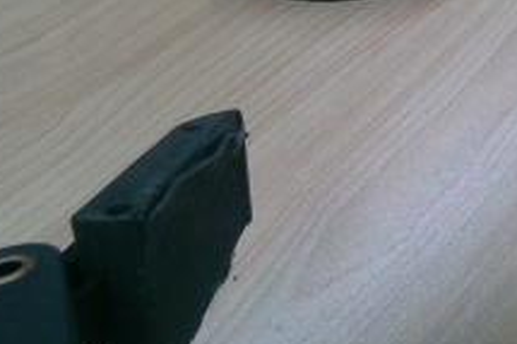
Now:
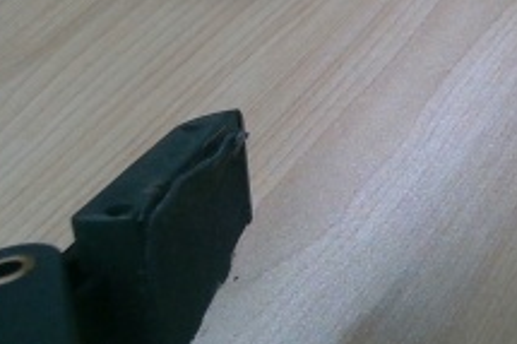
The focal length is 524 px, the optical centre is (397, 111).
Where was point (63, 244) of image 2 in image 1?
hidden
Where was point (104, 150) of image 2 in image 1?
hidden
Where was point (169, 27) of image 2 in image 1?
[250, 50]
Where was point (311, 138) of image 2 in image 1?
[380, 161]
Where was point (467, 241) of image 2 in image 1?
out of view
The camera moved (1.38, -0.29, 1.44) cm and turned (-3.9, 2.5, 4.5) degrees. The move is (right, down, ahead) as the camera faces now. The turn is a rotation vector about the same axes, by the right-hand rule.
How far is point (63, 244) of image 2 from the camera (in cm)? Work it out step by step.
Same point in image 1: hidden, so can't triangulate
Depth by eye: about 14.5 cm
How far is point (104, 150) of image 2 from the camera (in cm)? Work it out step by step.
Same point in image 1: hidden, so can't triangulate
Depth by eye: about 16.5 cm
